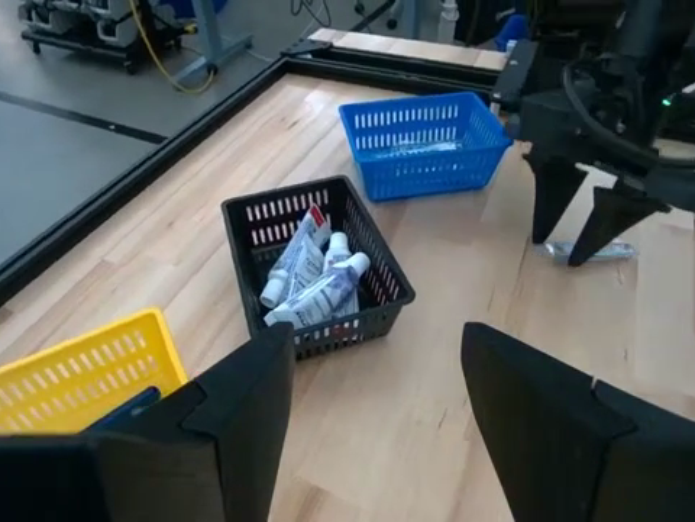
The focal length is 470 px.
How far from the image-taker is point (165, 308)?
38.1 centimetres

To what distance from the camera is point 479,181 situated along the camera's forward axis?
0.47 m

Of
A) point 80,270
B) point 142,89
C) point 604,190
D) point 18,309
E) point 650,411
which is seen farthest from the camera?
point 142,89

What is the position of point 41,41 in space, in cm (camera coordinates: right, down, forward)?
(-200.4, -143.6, 301.1)

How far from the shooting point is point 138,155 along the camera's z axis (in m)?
2.17

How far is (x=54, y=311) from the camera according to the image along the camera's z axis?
1.246 ft

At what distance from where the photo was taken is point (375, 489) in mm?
278

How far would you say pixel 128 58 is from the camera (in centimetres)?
283.2

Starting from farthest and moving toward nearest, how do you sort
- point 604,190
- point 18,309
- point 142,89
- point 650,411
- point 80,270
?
point 142,89, point 80,270, point 18,309, point 604,190, point 650,411

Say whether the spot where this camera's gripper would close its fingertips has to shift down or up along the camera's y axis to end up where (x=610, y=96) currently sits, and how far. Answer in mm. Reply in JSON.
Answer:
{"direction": "up", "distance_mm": 133}

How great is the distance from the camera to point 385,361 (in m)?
0.34

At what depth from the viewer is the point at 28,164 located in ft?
7.02

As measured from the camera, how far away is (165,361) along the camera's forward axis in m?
0.31

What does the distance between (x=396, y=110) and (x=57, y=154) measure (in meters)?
2.24

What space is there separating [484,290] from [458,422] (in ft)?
0.40

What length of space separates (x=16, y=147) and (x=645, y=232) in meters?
2.69

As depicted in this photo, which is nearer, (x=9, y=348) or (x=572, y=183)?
(x=9, y=348)

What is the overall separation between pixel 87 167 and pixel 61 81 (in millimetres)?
1076

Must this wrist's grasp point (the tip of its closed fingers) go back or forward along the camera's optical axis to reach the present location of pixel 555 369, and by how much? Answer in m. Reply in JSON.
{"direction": "back", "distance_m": 0.030}

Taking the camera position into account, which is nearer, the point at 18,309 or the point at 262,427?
the point at 262,427

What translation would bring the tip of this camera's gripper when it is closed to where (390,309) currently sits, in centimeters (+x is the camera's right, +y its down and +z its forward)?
(2.0, 1.2, 20.4)

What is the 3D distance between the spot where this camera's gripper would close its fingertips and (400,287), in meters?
0.22

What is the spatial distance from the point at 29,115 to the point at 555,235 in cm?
290.7

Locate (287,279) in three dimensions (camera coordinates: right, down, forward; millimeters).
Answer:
(-48, 15, 374)

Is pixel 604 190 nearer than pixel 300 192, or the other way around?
pixel 604 190

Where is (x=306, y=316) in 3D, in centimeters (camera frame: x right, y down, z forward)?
(-3.1, 4.2, 35.2)

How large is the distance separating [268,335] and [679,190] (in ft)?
0.99
